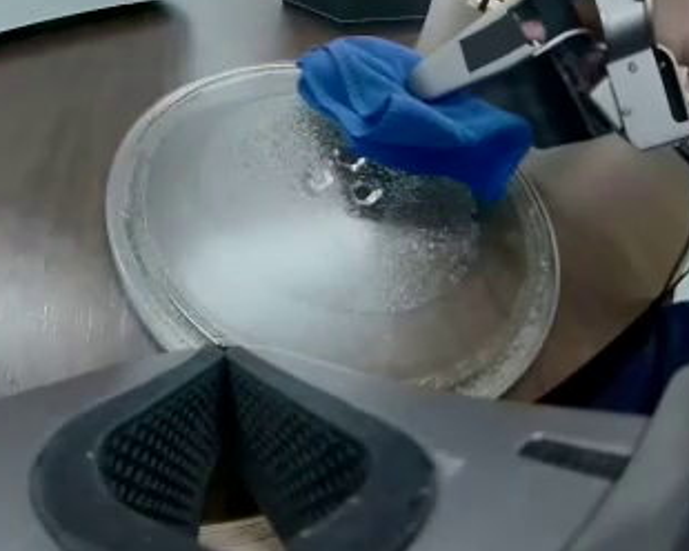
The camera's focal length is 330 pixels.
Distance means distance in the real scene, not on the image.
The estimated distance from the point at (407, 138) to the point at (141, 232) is 14.2 centimetres.
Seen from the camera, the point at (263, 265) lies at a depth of 14.9 centimetres.
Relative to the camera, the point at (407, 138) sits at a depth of 17.1 centimetres.
